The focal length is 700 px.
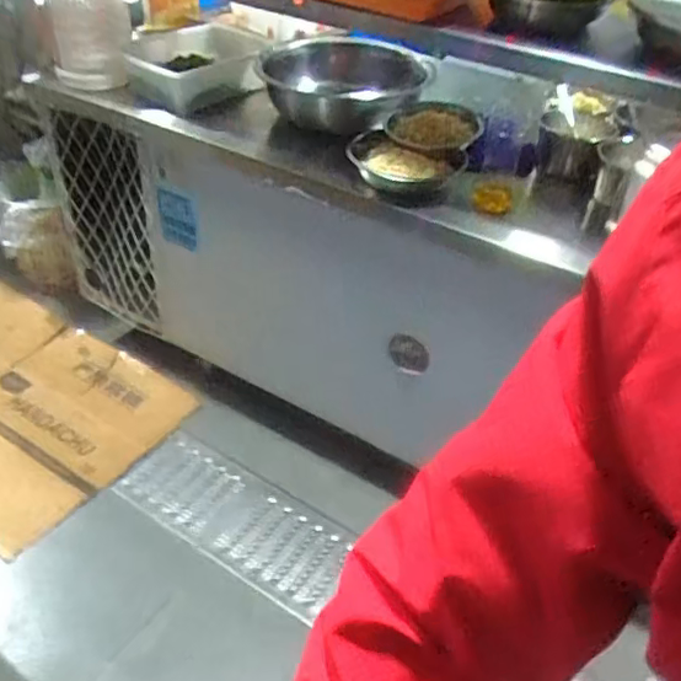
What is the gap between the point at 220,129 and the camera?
1.541 meters

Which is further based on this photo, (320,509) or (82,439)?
(82,439)

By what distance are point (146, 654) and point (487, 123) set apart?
121.1cm

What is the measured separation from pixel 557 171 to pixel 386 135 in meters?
0.338

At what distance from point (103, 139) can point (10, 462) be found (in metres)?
0.836

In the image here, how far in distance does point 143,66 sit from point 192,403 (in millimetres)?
916

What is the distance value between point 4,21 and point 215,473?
57.27 inches

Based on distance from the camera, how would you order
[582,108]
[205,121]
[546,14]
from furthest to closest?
[205,121] > [582,108] > [546,14]

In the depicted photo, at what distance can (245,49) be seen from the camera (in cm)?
190.3

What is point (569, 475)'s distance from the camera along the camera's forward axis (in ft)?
0.980

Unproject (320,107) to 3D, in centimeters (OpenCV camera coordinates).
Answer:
(-4.2, -48.2, 144.5)

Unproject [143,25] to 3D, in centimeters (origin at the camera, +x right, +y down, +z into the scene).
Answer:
(-58.9, -94.1, 208.6)

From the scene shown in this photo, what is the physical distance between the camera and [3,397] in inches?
77.16

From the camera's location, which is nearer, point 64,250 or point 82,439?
point 82,439

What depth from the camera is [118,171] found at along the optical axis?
69.66 inches

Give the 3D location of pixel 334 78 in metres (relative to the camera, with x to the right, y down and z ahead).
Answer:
(-0.013, -0.639, 1.701)

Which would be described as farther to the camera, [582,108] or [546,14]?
[582,108]

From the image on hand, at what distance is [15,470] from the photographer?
175.7cm

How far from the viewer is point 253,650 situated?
1458mm

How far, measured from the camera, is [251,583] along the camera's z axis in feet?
5.204

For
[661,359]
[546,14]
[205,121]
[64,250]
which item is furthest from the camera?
[64,250]

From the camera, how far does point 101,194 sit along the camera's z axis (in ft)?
6.073

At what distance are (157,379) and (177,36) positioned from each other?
37.82 inches
